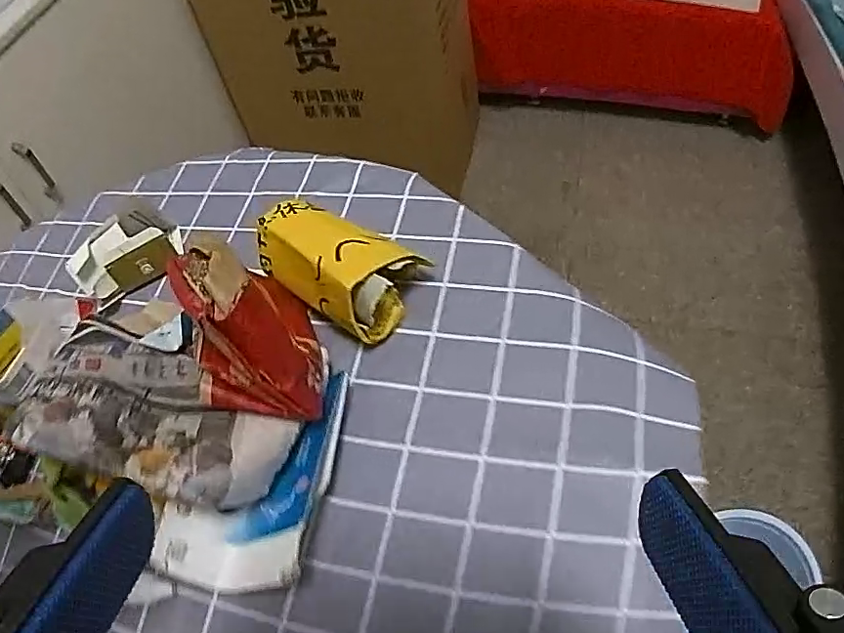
If objects in the photo were listed from top to bottom, which of the yellow pack located at column 335, row 268 or the trash would come later?
A) the yellow pack B) the trash
Answer: B) the trash
Looking from the camera, where would a wedge on the trash stop it from drifting sideways into the yellow pack located at column 335, row 268, right or left?
A) right B) left
Answer: A) right
To crop the yellow pack located at column 335, row 268 out of the photo while keeping the trash, which edge should you trim from: bottom or top?
A) bottom B) top
Answer: B) top
Which way, left or right, should you tell someone standing in front of the camera and facing it to turn so the white-and-blue pack located at column 259, row 527 is straight ahead?
A) left B) right
Answer: B) right
